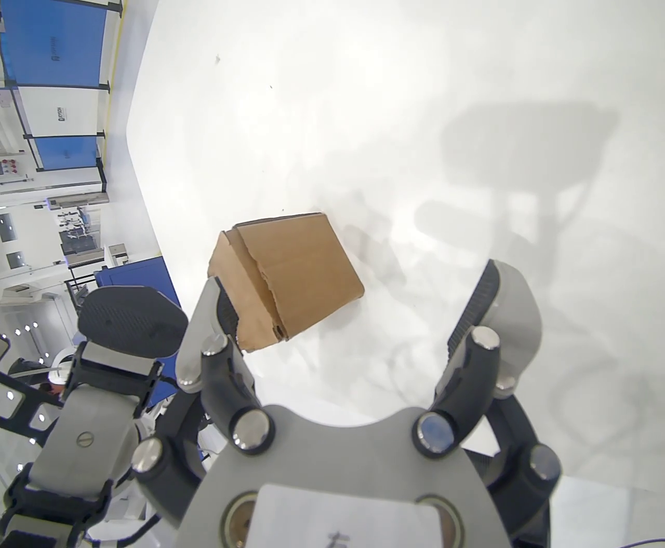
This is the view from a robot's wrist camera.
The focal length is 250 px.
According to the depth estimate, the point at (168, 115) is 39 centimeters from the camera.
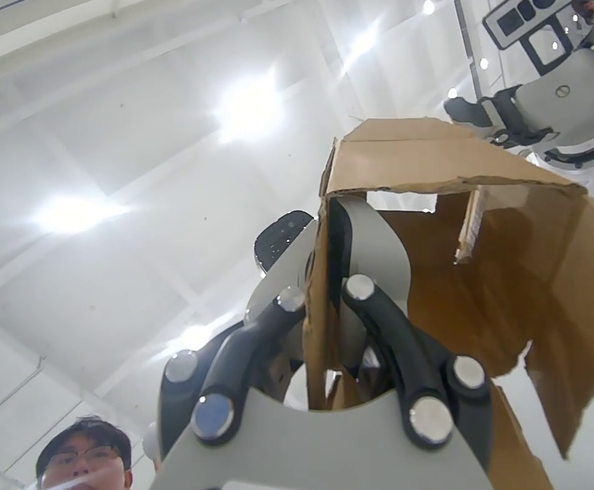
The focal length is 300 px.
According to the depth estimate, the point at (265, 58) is 375 centimeters from the camera.
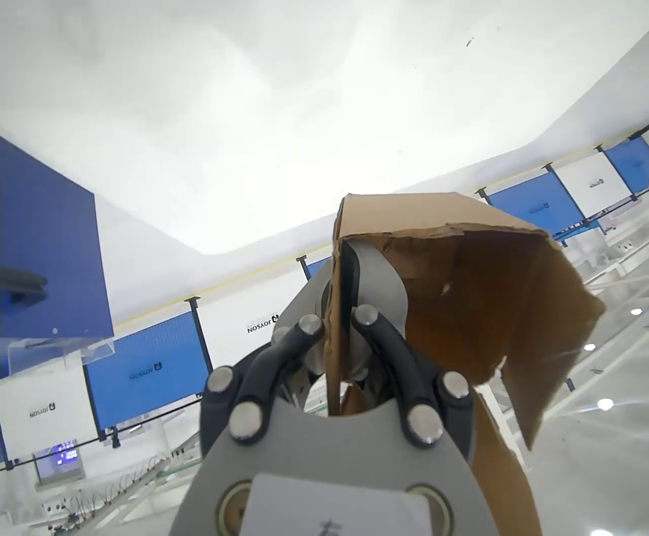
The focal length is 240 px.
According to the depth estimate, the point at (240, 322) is 295 centimeters from the camera.
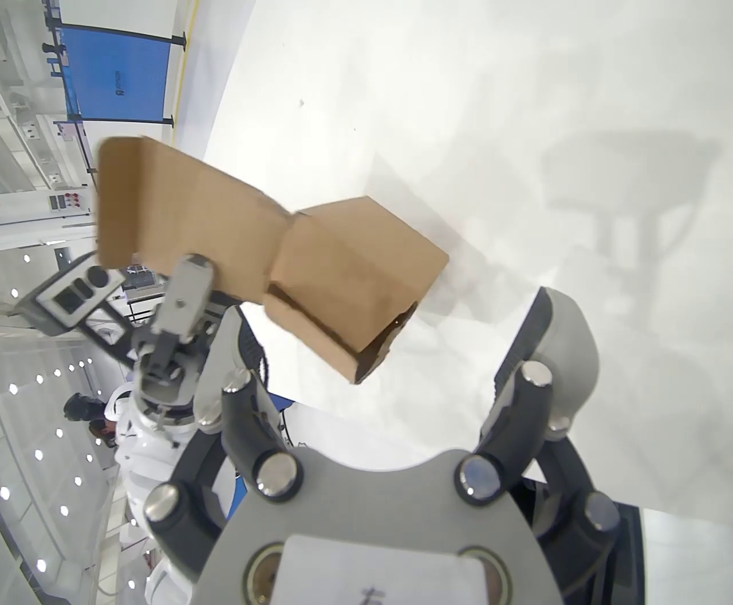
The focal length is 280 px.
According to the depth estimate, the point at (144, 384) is 19 centimeters from the camera.
